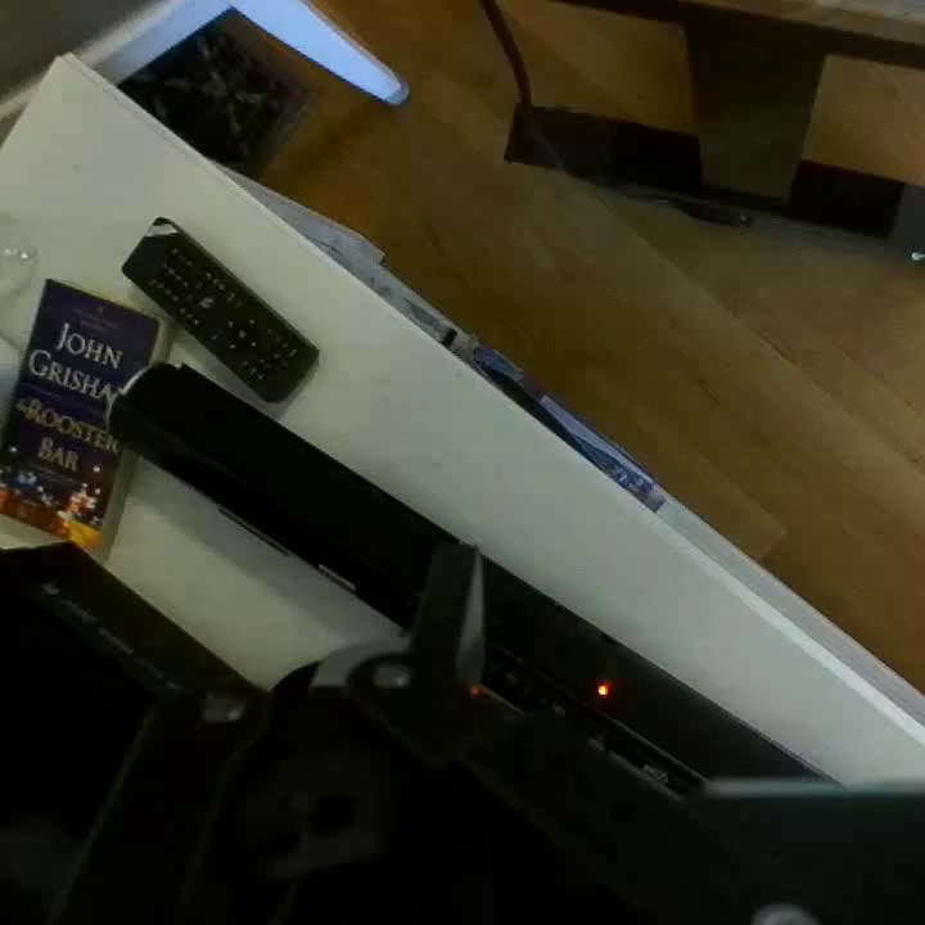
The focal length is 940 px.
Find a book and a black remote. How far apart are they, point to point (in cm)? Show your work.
Book: at (55, 479), depth ≈ 75.5 cm
Black remote: at (170, 267), depth ≈ 72.6 cm
Difference in the image plane ≈ 19.4 cm
Depth difference = 75.5 − 72.6 = 2.9 cm
Total distance = √(difference in the image plane² + depth difference²) = √(19.4² + 2.9²) = 19.6 cm
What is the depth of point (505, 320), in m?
1.348
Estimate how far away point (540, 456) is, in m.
0.702
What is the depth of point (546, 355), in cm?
133.8
